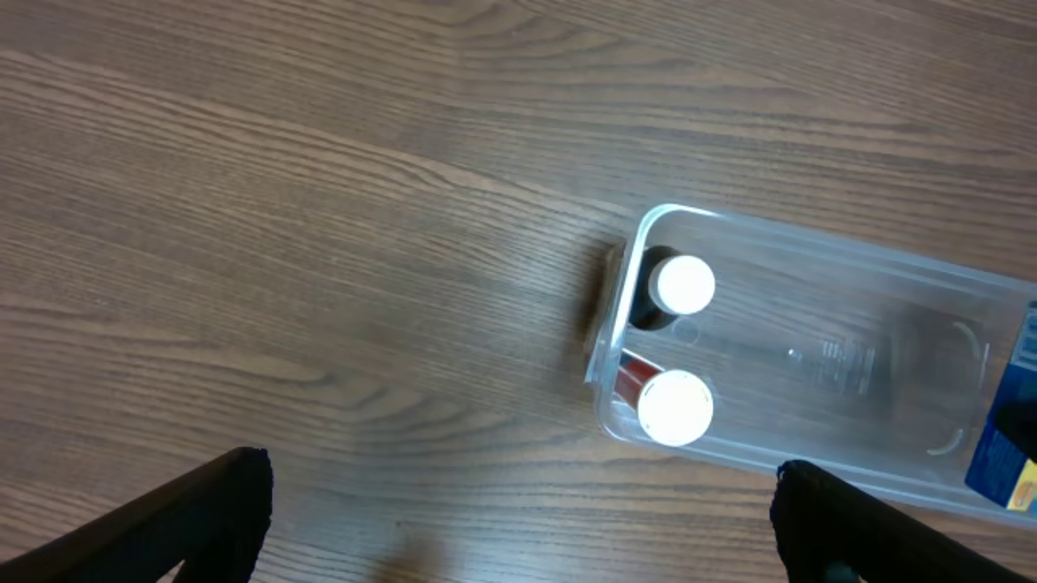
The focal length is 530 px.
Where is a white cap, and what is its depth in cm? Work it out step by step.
Pixel: (674, 402)
Edge pixels: (674, 370), (674, 446)
Size in pixels = 446 - 370 = 76 px
Physical size ~ 3.5 cm
Depth = focal length * physical size / size in pixels = 530 * 3.5 / 76 = 24.4 cm
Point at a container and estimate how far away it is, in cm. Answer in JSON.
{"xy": [844, 342], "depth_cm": 38.6}
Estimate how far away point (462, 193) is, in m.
0.370
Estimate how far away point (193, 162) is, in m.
0.359
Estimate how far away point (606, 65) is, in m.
0.378
